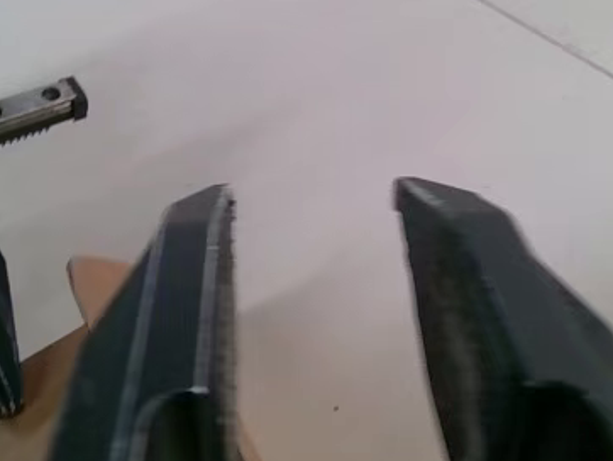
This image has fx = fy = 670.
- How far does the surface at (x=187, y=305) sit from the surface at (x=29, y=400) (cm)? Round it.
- 13cm
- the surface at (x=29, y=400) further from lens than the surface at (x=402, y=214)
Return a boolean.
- true
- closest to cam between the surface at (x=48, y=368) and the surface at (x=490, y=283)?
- the surface at (x=490, y=283)
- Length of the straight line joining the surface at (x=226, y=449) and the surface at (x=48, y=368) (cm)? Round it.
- 13cm
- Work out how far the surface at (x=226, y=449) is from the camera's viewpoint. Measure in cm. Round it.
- 7cm
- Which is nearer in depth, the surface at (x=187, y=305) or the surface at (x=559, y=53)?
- the surface at (x=187, y=305)
